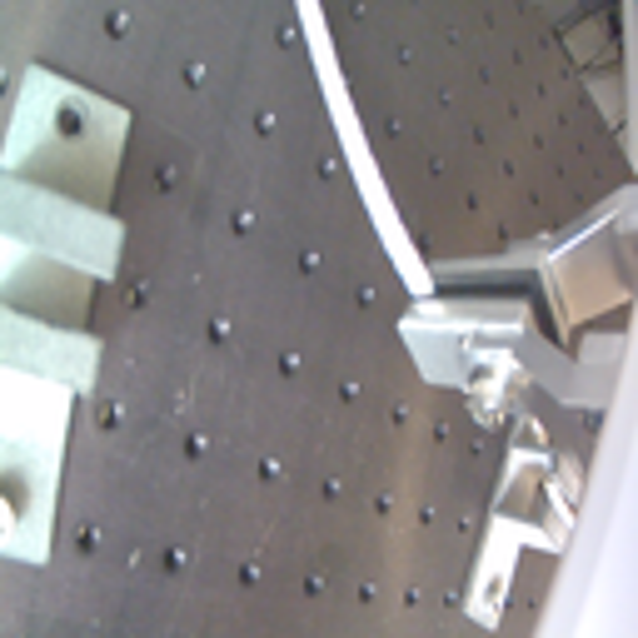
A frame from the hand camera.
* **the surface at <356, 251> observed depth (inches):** 6.8
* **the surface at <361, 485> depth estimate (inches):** 6.8
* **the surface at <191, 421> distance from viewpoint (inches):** 5.4
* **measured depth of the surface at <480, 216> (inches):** 8.5
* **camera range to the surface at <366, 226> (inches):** 6.9
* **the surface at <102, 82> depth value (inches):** 4.9
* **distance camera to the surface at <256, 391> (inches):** 5.9
